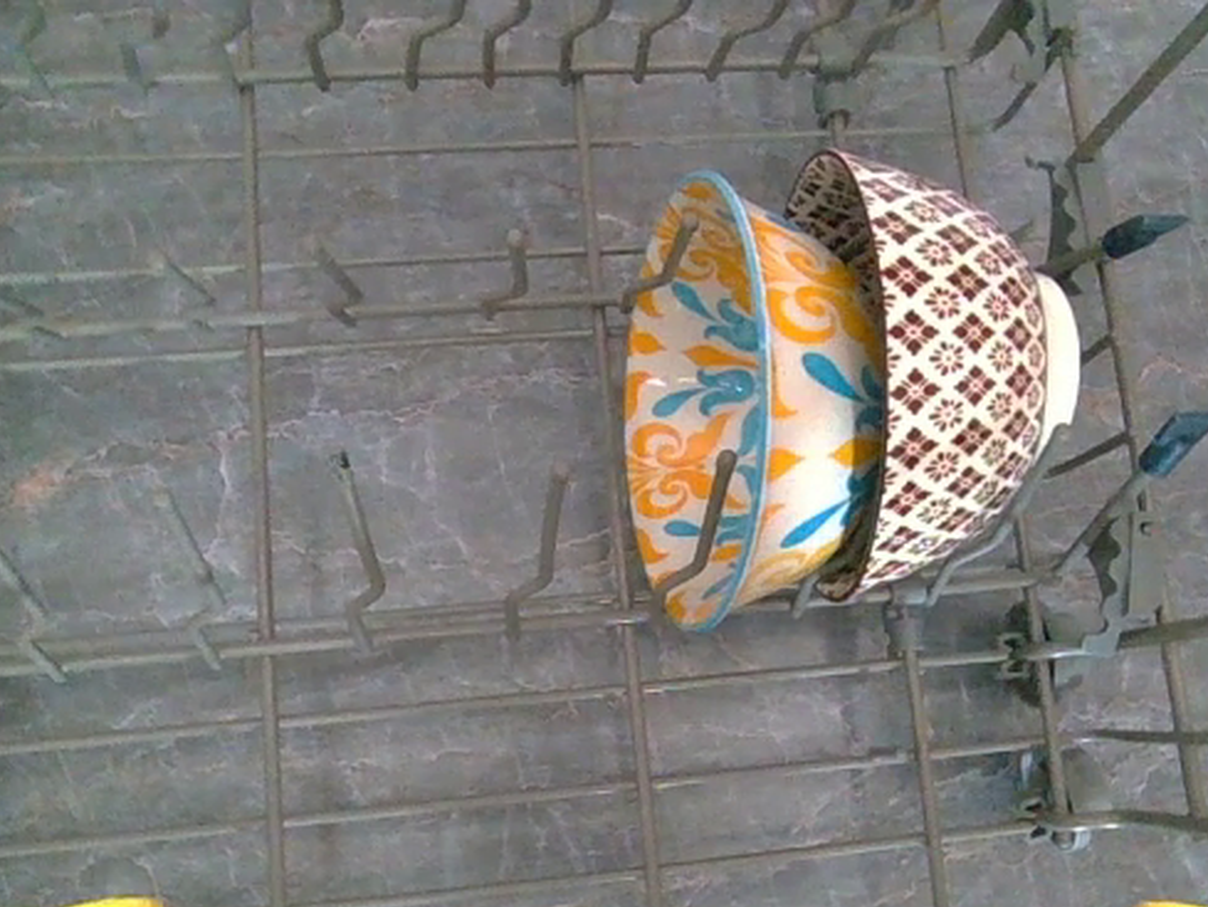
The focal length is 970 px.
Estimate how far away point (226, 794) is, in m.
0.310
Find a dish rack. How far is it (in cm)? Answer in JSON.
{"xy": [310, 666], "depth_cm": 32.1}
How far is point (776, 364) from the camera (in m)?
0.214
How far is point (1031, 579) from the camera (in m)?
0.310
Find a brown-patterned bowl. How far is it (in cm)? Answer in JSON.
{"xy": [952, 295], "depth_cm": 21.4}
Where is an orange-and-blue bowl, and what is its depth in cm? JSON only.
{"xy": [789, 376], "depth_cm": 21.5}
